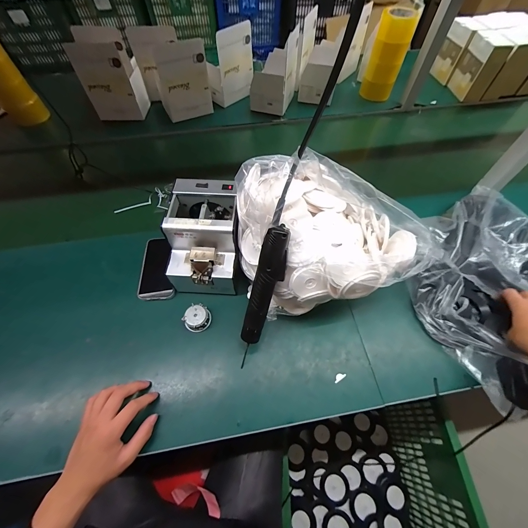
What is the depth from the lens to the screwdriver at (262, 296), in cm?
42.4
